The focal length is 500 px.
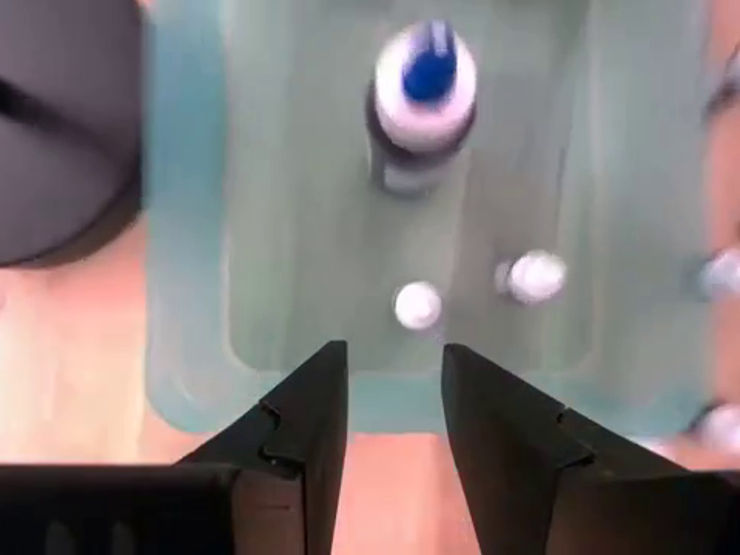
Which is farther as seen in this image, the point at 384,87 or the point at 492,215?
the point at 492,215

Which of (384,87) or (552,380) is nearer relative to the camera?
(384,87)

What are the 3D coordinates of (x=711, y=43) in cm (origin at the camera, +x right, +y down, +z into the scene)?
(15.3, -10.5, 22.6)

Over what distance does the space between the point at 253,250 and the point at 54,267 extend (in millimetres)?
94

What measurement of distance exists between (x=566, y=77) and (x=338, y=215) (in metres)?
0.12

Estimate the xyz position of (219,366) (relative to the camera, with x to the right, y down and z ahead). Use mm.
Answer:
(-69, 41, 227)

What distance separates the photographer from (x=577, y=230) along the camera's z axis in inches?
8.91

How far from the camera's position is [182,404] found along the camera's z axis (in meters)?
0.23

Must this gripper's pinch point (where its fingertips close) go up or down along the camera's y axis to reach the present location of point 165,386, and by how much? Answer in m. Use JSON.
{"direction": "down", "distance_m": 0.030}

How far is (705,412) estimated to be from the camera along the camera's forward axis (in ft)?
0.74

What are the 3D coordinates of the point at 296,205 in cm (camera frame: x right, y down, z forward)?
(-3.3, -3.2, 22.7)

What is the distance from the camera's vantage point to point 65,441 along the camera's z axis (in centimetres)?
22.7

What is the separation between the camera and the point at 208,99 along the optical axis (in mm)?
227

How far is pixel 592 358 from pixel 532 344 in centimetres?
2.8

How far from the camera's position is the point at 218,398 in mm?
227

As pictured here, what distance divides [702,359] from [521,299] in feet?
0.28

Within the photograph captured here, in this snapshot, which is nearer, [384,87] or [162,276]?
[384,87]

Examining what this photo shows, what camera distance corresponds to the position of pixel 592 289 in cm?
22.6

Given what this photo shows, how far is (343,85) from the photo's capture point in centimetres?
22.7

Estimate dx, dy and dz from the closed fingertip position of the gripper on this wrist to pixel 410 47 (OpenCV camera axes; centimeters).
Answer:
(0.3, -7.9, 1.7)

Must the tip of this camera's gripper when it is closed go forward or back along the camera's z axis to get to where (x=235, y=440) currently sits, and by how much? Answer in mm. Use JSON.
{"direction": "back", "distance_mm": 46}

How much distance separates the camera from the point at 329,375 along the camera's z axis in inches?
3.37

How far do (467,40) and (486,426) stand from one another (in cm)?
19.8

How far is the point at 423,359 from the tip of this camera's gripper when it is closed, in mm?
119

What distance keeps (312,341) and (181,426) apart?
72 mm
